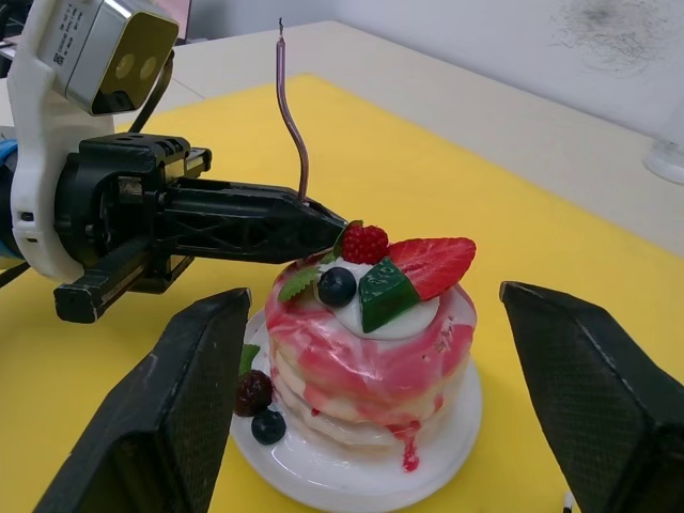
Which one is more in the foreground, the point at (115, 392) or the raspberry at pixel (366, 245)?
the point at (115, 392)
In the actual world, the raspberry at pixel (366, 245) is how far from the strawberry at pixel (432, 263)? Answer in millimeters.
about 26 mm
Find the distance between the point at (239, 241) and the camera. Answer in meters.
about 0.161 m
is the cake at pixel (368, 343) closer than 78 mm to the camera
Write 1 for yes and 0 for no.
0
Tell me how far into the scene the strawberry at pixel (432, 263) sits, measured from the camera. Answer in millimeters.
about 154 mm
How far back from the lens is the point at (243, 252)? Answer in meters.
about 0.163 m
